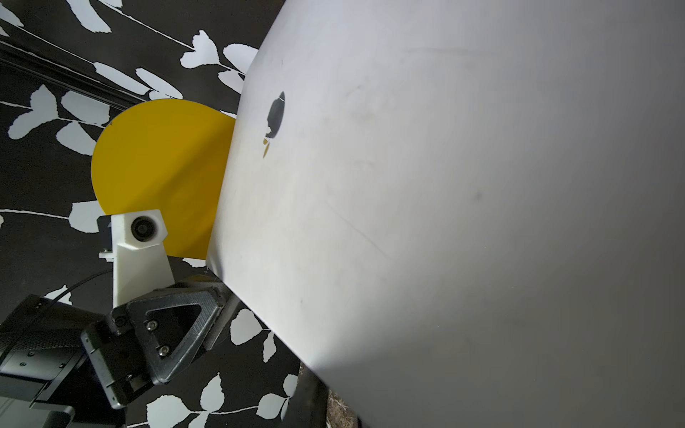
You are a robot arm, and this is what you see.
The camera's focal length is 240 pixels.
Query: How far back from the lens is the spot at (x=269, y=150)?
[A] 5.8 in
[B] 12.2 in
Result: [A] 5.8 in
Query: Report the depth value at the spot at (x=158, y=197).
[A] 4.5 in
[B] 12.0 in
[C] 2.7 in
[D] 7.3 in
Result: [B] 12.0 in
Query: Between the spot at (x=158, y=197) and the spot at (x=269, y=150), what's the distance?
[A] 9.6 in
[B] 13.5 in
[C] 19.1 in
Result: [A] 9.6 in
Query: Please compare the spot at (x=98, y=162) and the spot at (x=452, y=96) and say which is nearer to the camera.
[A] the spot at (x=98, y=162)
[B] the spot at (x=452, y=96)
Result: [B] the spot at (x=452, y=96)
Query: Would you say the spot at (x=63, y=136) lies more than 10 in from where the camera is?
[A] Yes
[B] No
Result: [A] Yes
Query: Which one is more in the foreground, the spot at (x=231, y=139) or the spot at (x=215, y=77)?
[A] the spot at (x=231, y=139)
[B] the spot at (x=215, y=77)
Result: [A] the spot at (x=231, y=139)
